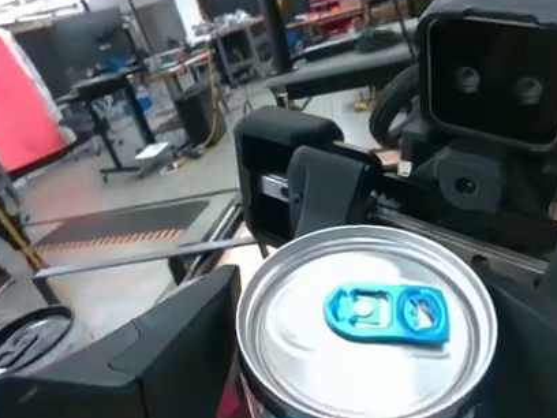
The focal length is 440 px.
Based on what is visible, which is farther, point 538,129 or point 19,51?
point 19,51

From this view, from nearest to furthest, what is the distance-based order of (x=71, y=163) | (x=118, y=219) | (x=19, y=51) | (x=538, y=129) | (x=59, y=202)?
(x=538, y=129)
(x=118, y=219)
(x=59, y=202)
(x=19, y=51)
(x=71, y=163)

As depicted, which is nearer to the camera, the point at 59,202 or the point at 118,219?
the point at 118,219

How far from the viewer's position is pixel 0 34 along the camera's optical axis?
469.4cm

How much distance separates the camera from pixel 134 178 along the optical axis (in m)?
4.36

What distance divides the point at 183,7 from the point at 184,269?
206.52 inches

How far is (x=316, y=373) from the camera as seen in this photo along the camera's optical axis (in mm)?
79

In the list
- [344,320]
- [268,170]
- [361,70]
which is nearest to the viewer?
[344,320]

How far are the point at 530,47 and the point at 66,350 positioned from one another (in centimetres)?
24.0

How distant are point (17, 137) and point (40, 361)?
5.34 meters

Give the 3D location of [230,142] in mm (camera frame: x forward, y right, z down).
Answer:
(4499, -474, -664)

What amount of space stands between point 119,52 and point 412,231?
4486 mm

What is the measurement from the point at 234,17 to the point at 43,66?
2.21 meters

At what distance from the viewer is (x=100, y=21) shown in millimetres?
4004

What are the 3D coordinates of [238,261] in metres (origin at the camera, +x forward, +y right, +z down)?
(0.661, -0.058, 0.078)

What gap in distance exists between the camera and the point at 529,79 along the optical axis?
0.401 feet

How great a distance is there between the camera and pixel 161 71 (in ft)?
14.51

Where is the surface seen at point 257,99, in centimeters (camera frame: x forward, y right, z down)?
(510.6, -23.0, -125.9)

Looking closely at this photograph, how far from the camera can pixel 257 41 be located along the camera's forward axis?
5.53 meters

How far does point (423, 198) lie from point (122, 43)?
14.723ft

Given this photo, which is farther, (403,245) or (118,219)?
(118,219)

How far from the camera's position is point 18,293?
9.372 ft

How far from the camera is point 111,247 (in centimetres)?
305.5
